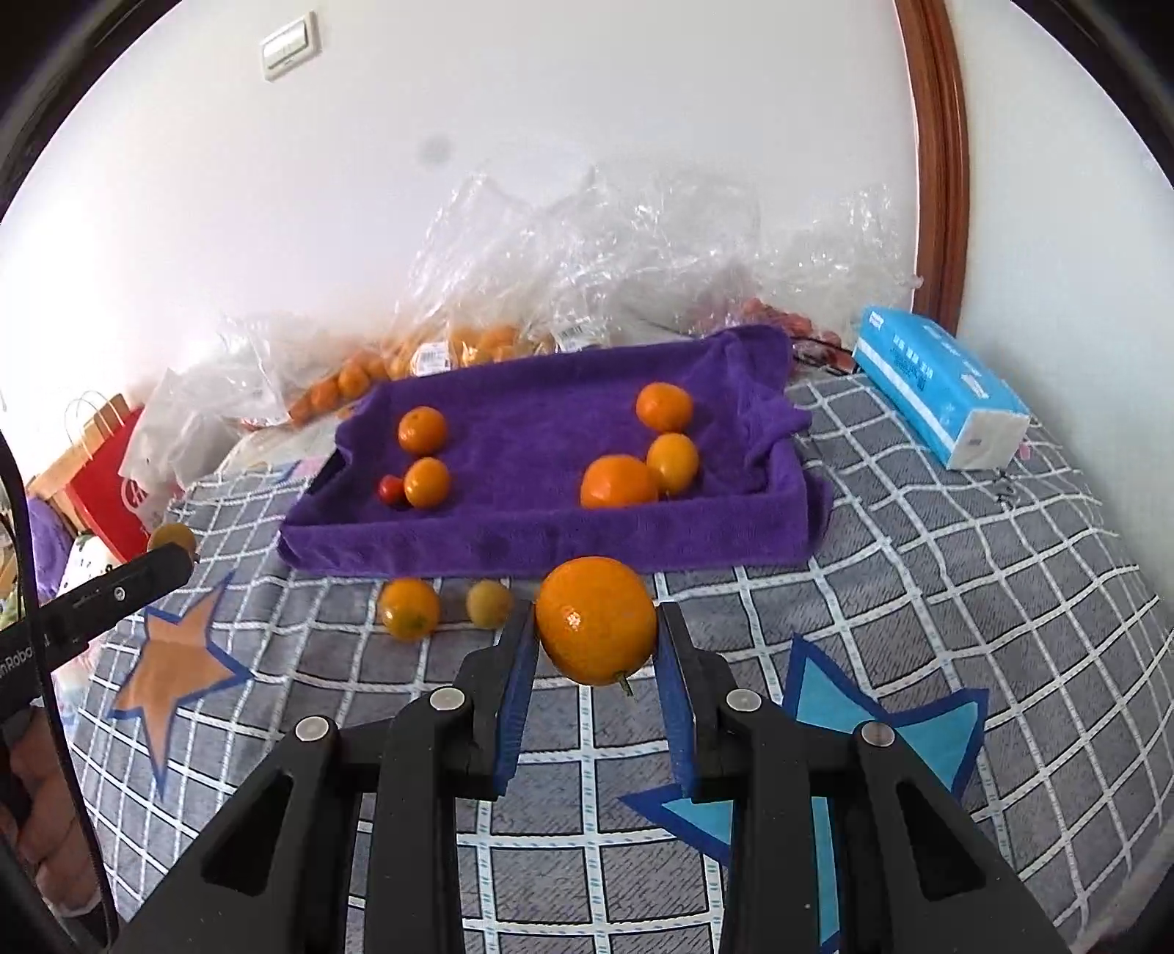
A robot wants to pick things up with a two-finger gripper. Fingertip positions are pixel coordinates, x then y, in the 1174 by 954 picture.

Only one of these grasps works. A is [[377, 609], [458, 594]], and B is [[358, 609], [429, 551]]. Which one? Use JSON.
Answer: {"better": "A", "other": "misses"}

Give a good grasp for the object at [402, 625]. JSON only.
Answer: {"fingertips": [[375, 645], [454, 584]]}

